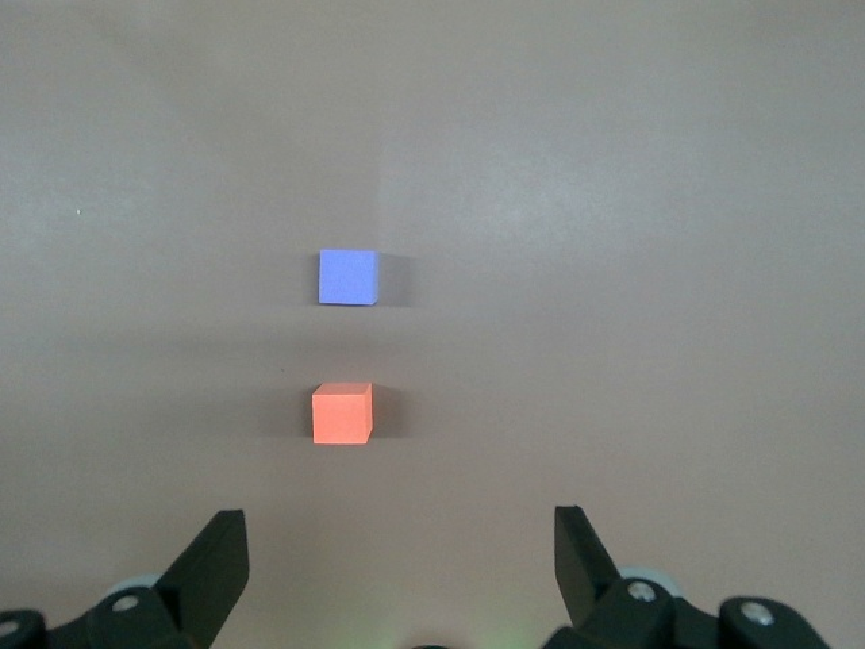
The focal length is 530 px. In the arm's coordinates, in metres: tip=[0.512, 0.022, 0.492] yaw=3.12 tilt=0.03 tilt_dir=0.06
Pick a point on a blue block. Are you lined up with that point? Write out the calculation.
Blue block: at (346, 271)
Going straight down, the gripper lands at: (436, 327)
Error right in the picture ≈ -0.099 m
Error up in the picture ≈ 0.072 m
Picture right, in the arm's axes = (cos(yaw), sin(yaw)) = (cos(3.12), sin(3.12)) = (-1.000, 0.022)
Picture up, in the arm's axes = (-sin(yaw), cos(yaw)) = (-0.022, -1.000)
Move = error right × picture right + error up × picture up = -0.099 × (-1.000, 0.022) + 0.072 × (-0.022, -1.000) = (0.097, -0.074) m
New position = tip + move = (0.512, 0.022) + (0.097, -0.074) = (0.609, -0.052) m
Distance to move = √(0.097² + (-0.074)²) = 0.122 m
Lined up (within 0.02 m)? 0.122 ≥ 0.02, so no
